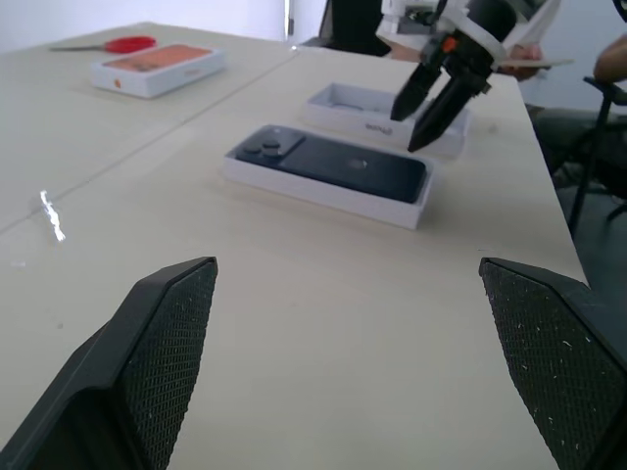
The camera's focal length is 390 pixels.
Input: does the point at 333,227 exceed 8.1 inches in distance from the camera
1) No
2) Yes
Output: 2
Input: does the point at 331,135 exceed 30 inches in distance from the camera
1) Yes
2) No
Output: 2
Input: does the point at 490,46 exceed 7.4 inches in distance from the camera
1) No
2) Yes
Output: 2
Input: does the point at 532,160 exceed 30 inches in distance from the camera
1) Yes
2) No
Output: 2
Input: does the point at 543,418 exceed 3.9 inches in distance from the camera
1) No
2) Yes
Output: 1
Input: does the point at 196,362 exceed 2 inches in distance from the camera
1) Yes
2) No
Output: 1
